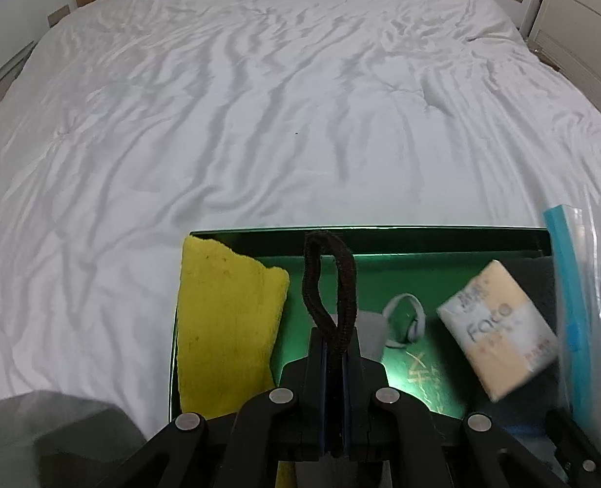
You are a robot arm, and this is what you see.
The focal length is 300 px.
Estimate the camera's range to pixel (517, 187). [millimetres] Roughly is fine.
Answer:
244 mm
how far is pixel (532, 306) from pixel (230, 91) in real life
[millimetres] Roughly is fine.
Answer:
358 mm
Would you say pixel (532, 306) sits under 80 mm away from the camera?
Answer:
no
